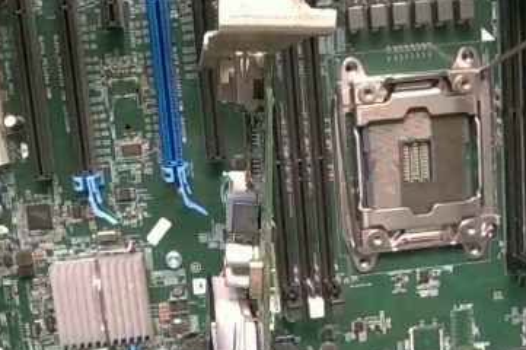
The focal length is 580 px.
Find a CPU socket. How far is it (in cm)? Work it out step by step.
Pixel: (414, 153)
Edge pixels: (410, 75), (420, 248)
Size in the image = sqrt((420 - 410)**2 + (248 - 75)**2) = 173 px
Real size ~ 8.3 cm
Depth = focal length * real size / size in the image = 580 * 8.3 / 173 = 27.8 cm
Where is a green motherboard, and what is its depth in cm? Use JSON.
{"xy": [436, 314], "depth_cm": 28.8}
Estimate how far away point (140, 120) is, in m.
0.270
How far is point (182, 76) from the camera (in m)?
0.267
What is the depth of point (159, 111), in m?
0.260
